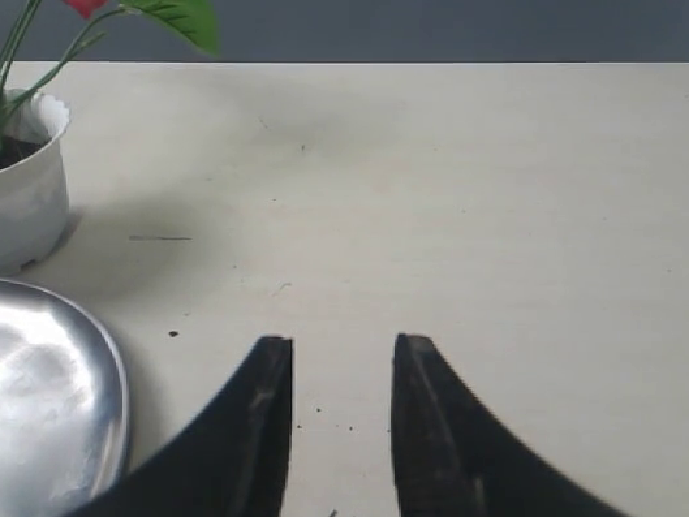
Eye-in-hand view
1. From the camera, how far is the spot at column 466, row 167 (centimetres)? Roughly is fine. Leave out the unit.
50
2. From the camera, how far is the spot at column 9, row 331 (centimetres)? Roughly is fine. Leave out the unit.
37
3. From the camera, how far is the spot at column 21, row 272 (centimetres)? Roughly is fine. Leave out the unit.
42
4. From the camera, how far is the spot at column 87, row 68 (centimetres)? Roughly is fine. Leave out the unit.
67
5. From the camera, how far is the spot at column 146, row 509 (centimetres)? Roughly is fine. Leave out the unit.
7
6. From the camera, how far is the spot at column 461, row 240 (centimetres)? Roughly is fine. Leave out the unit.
43
